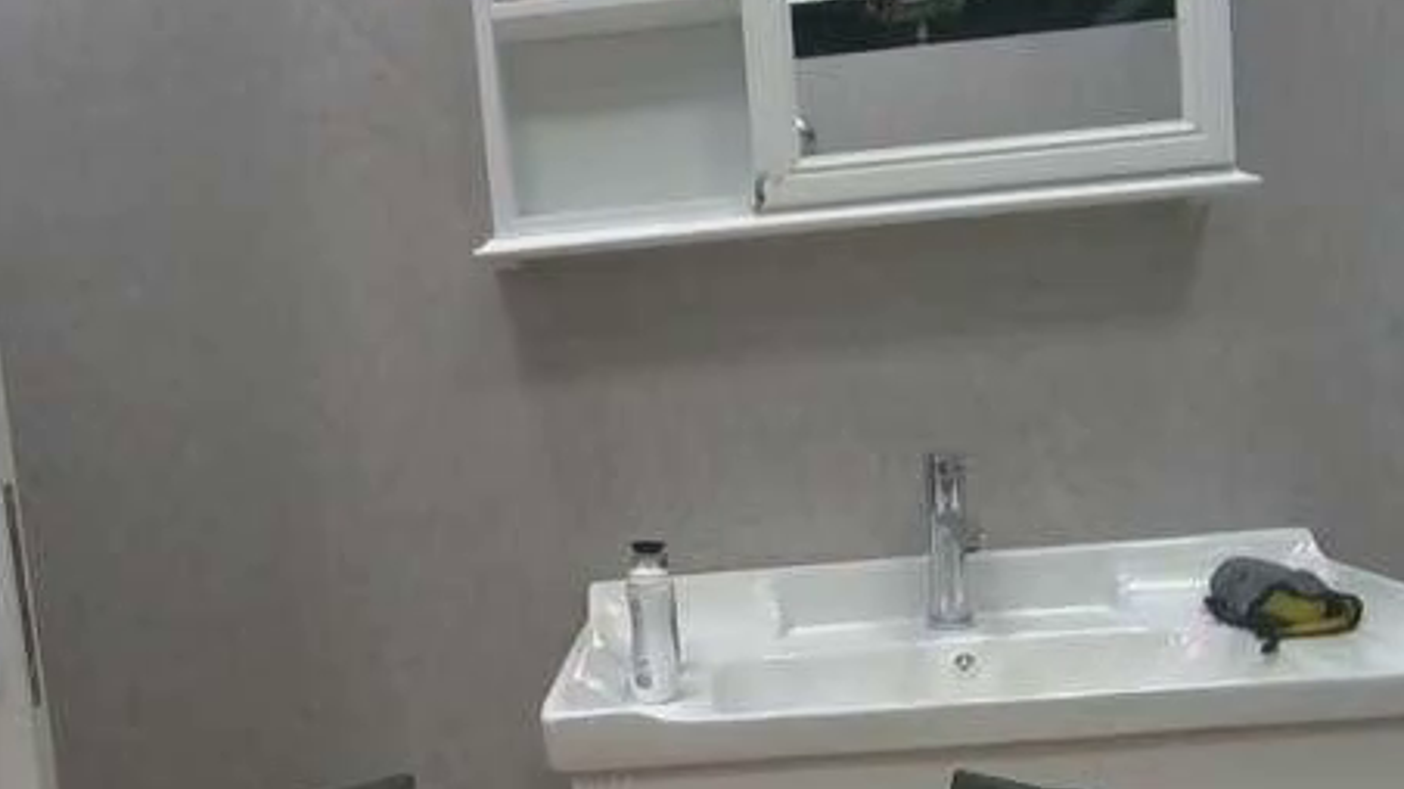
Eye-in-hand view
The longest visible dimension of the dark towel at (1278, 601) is 14 centimetres.
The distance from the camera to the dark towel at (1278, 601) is 116 centimetres.
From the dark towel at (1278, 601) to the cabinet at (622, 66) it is 87 centimetres.
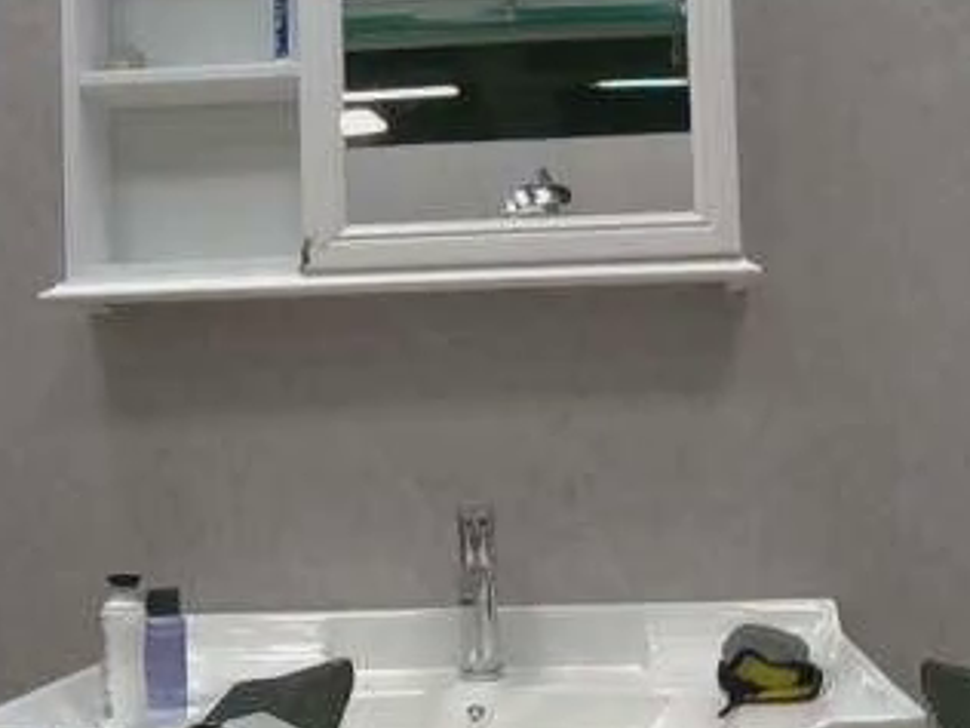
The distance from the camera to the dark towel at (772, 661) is 119 centimetres.
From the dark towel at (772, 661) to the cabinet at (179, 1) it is 102 centimetres.
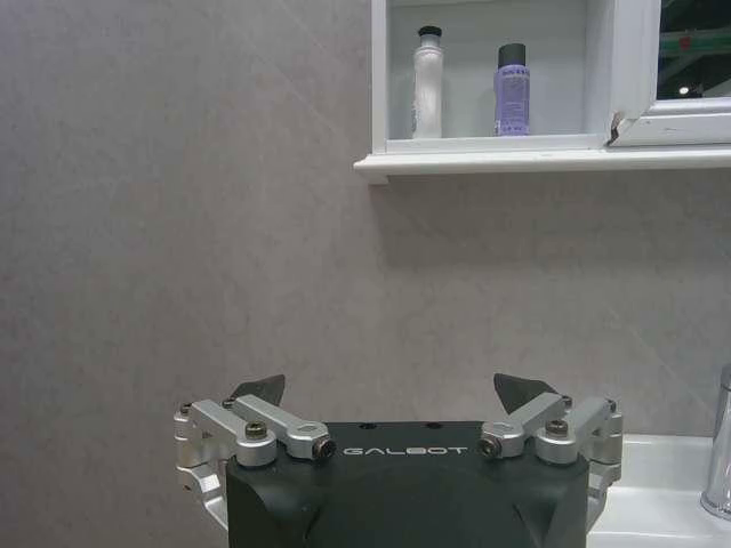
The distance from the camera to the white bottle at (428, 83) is 57 centimetres.
